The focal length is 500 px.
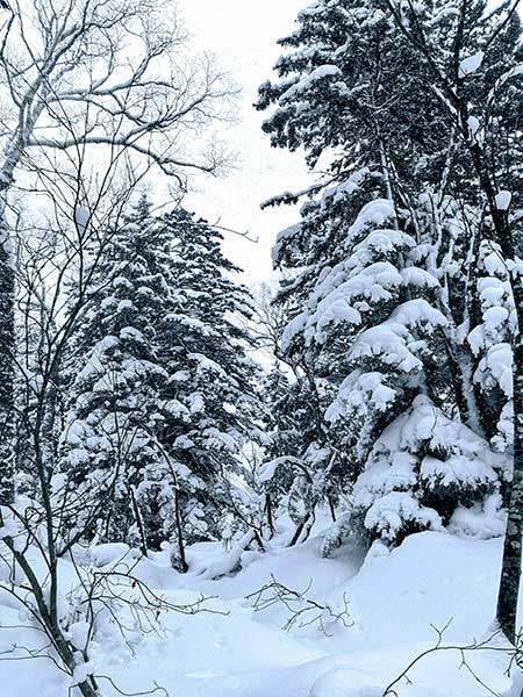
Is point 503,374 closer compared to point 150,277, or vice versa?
point 503,374

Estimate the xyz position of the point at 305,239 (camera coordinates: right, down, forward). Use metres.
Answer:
(0.75, -1.88, 8.60)

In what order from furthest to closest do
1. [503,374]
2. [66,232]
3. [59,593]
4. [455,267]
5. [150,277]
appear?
1. [150,277]
2. [455,267]
3. [503,374]
4. [59,593]
5. [66,232]

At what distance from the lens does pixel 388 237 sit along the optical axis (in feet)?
21.7

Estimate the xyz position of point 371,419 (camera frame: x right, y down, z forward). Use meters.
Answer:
(1.51, 0.98, 6.84)

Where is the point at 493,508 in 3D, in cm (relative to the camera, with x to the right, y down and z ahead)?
(269, 186, 579)

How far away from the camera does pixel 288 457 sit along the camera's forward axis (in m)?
7.42

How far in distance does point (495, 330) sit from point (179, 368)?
29.1 ft

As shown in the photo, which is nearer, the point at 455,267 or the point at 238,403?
the point at 455,267

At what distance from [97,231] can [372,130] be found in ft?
22.7

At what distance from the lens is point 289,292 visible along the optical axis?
8.83 metres

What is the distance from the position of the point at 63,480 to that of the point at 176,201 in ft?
31.2

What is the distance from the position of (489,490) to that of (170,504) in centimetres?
742

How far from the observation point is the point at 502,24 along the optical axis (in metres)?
3.48

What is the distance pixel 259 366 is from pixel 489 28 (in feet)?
33.7

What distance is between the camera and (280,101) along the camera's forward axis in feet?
26.2

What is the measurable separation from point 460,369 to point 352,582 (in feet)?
10.5

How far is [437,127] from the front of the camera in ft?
28.4

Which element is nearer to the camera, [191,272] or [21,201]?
[21,201]

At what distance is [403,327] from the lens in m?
6.23

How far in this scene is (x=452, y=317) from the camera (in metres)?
7.14

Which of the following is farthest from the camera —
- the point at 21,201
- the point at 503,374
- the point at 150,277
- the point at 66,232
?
the point at 150,277

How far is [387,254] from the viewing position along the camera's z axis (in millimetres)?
6910
